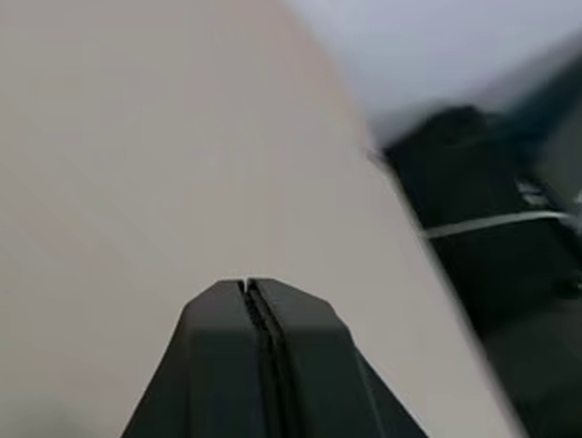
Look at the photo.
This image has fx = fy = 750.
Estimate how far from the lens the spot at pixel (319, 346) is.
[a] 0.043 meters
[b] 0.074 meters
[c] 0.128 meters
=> b
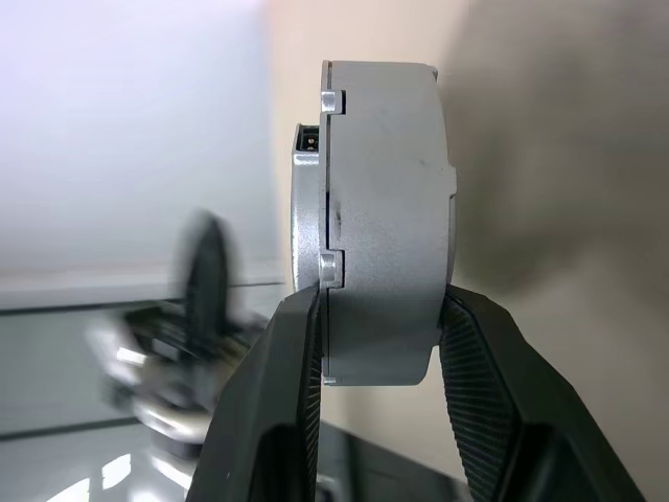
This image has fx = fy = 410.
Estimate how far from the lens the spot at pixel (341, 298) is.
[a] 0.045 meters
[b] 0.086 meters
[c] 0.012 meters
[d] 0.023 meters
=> b
